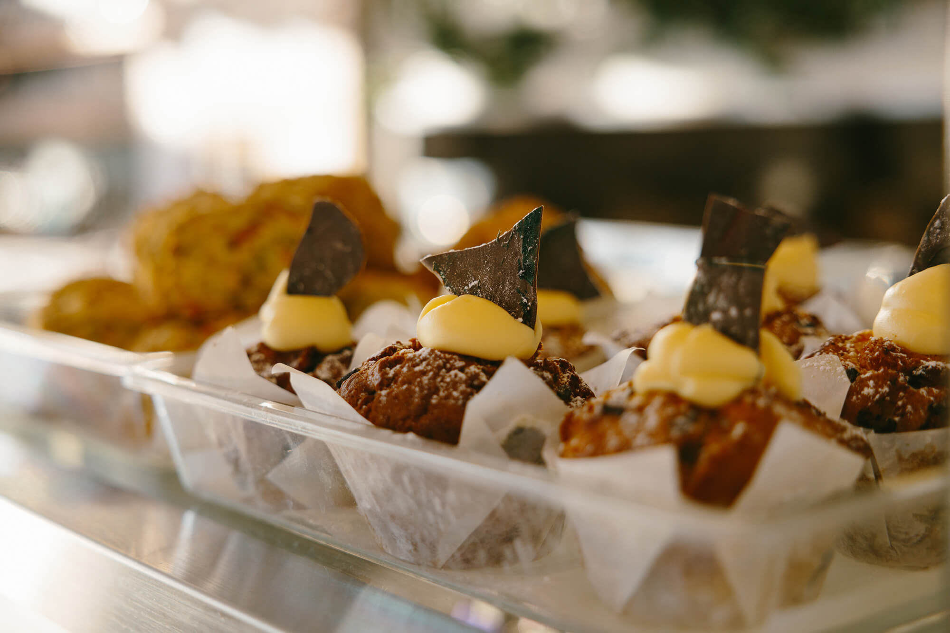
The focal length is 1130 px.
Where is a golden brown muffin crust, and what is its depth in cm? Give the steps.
Position in the image: (694, 433)
Edge pixels: (560, 428), (865, 442)
Apparent span = √((865 - 560)² + (442 - 428)²) = 305 px
True span ≈ 7.7 cm
Depth = focal length · true span / apparent span = 1130 · 7.7 / 305 = 28.5 cm
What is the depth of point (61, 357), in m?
0.44
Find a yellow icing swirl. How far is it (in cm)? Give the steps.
Position in the image: (713, 364)
Edge pixels: (641, 362), (797, 370)
Apparent span = √((797 - 641)² + (370 - 362)²) = 156 px
True span ≈ 4.0 cm
Depth = focal length · true span / apparent span = 1130 · 4.0 / 156 = 29.0 cm
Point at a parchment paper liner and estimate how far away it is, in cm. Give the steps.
Position in the image: (448, 498)
Edge pixels: (338, 464), (560, 509)
Apparent span = √((560 - 338)² + (509 - 464)²) = 227 px
True span ≈ 6.3 cm
Depth = focal length · true span / apparent span = 1130 · 6.3 / 227 = 31.4 cm
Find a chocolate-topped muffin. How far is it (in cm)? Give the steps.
Position in the image: (442, 401)
Edge pixels: (437, 566), (528, 213)
Apparent span = √((528 - 437)² + (566 - 213)²) = 365 px
True span ≈ 10.8 cm
Depth = focal length · true span / apparent span = 1130 · 10.8 / 365 = 33.4 cm
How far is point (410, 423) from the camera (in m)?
0.34
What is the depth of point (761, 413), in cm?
28.4
